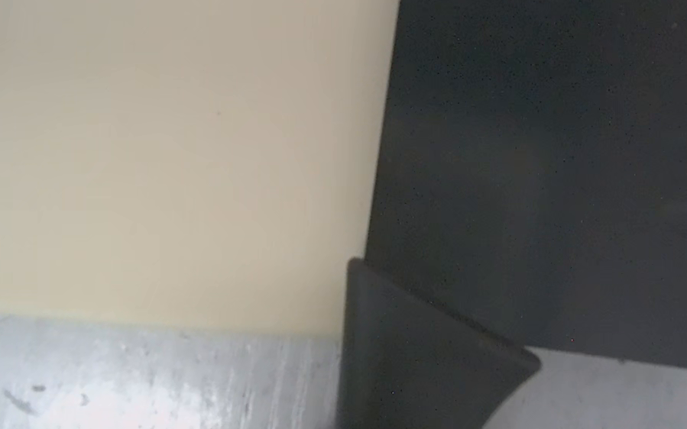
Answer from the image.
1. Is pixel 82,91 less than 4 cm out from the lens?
No.
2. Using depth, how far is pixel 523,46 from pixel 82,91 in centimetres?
8.1
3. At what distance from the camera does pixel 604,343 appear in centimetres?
9.5
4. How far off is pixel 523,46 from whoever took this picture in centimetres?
9.5
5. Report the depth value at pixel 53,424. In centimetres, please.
9.4
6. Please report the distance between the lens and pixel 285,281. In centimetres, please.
9.2
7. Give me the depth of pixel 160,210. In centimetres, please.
9.2
